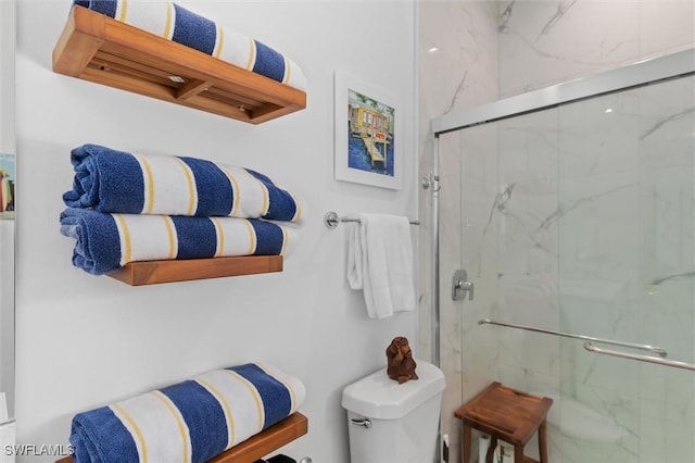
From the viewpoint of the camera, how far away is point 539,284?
140cm

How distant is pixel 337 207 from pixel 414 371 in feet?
1.89

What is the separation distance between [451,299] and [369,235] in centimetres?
58

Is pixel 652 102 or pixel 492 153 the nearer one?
pixel 652 102

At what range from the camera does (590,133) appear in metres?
1.24

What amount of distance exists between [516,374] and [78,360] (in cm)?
141

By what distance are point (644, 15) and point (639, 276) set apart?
4.05 feet

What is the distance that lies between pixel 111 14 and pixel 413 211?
45.0 inches

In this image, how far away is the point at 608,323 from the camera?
4.16ft

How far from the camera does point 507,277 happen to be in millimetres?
1471

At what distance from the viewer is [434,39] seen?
159cm

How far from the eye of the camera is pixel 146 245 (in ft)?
2.02

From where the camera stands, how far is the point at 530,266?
1413mm

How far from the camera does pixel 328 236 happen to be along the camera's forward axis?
3.84 feet

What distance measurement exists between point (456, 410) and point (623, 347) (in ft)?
2.17

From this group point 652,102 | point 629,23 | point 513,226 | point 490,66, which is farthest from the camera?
point 490,66

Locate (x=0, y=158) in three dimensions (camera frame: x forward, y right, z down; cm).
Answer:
(61, -55, -12)

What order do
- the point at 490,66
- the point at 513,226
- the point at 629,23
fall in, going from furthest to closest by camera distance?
the point at 490,66, the point at 629,23, the point at 513,226

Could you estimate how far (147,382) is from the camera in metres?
0.78

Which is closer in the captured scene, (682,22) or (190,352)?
(190,352)

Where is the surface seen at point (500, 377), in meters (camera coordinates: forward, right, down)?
(1.51, 0.60, 0.57)

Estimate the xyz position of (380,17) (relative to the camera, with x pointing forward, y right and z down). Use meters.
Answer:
(1.37, 0.12, -0.76)

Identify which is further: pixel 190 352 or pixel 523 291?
pixel 523 291
